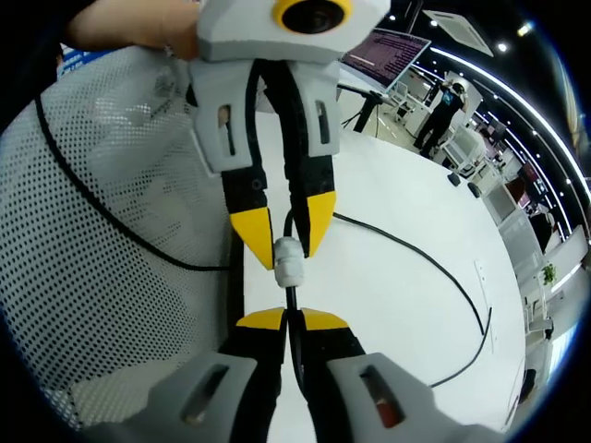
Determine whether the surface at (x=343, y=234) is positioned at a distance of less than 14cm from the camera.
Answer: No.
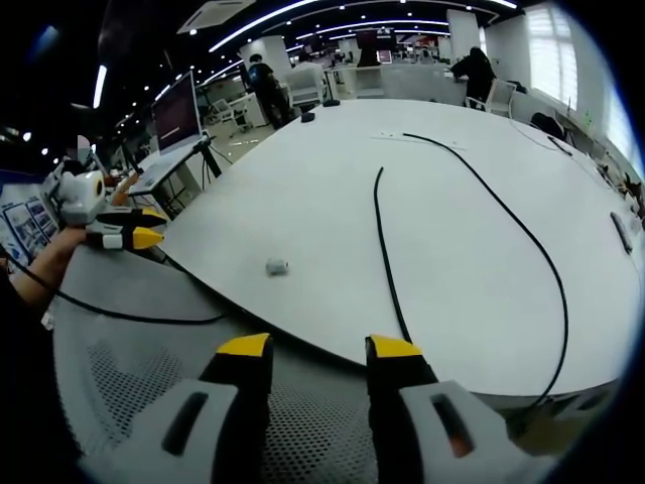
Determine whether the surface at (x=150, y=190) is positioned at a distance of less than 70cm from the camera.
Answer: Yes.
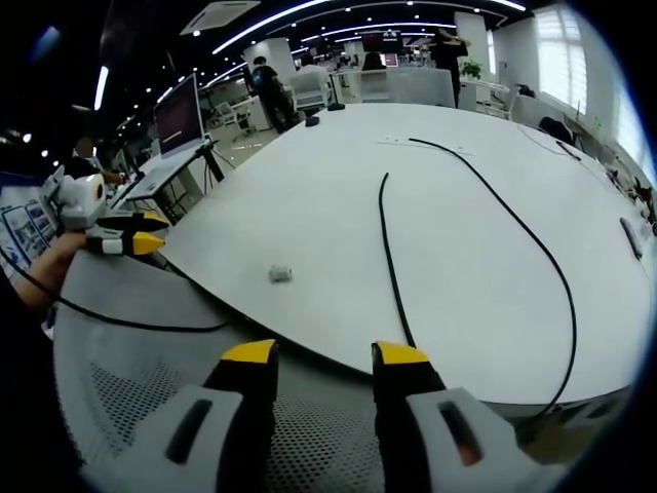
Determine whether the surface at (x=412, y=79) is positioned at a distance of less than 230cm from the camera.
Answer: Yes.
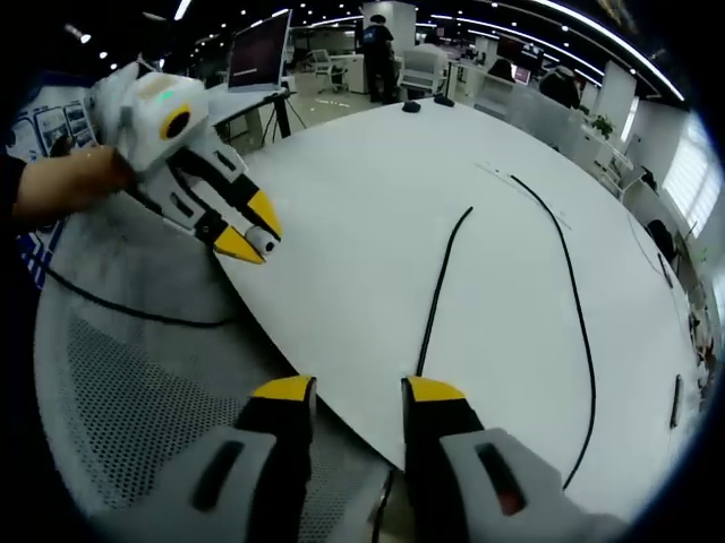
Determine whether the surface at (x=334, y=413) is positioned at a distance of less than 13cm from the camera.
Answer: No.
